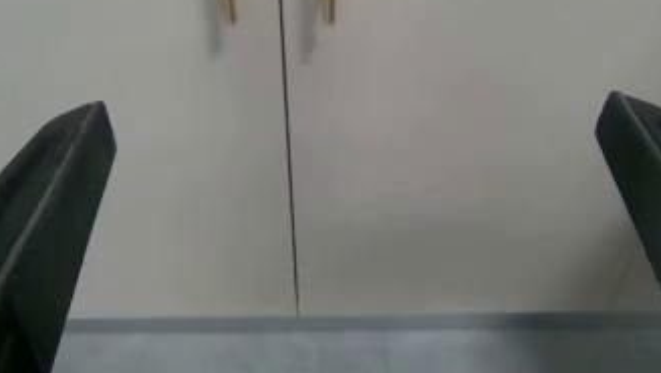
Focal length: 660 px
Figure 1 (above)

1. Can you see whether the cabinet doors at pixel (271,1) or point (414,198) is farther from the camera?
I think point (414,198).
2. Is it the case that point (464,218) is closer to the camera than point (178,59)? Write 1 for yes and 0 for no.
0
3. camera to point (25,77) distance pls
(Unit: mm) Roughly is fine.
Depth: 595 millimeters.
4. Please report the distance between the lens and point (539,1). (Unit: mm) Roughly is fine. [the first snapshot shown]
Around 555 millimeters.
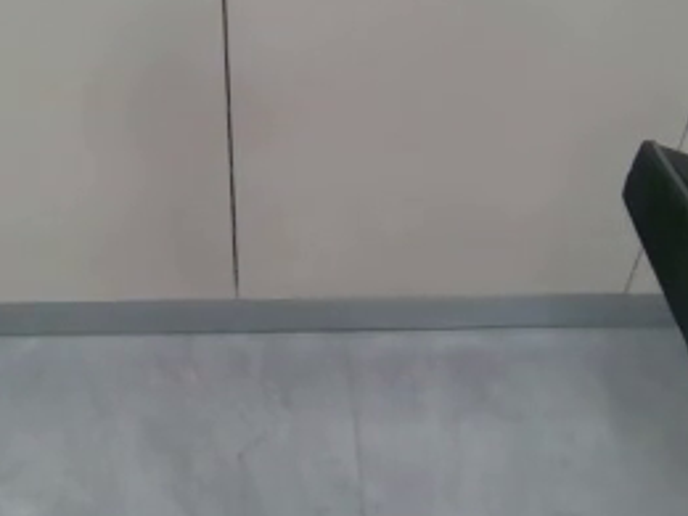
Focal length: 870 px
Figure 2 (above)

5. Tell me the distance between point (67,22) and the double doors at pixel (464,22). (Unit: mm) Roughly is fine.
My estimate is 320 millimeters.
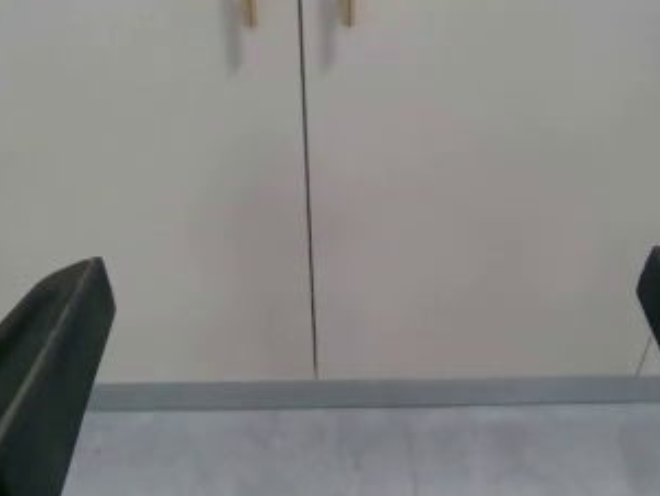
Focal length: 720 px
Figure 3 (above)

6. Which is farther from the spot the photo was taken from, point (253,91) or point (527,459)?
My answer is point (527,459).
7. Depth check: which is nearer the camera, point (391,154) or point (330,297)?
Point (391,154).
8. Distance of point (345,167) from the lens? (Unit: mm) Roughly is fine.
Around 722 millimeters.
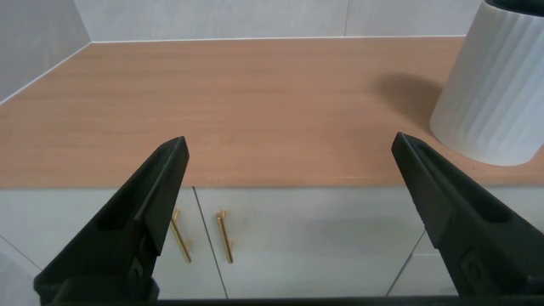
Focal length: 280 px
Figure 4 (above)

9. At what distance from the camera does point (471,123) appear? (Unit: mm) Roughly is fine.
It's about 384 millimeters away.
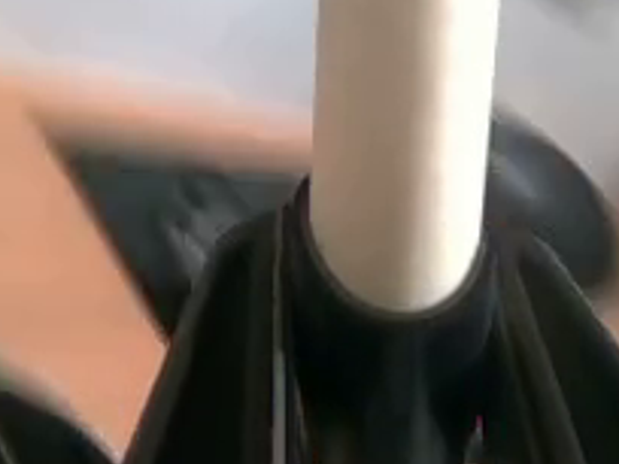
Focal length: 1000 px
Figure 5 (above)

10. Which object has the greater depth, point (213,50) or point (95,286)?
Point (213,50).
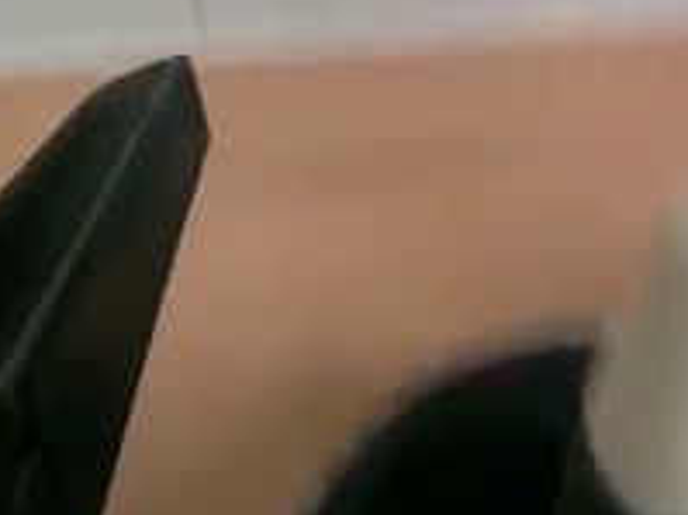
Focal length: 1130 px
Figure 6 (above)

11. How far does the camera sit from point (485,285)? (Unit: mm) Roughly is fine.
About 536 millimeters from the camera.
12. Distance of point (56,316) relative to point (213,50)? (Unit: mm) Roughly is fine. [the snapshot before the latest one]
Just about 445 millimeters.
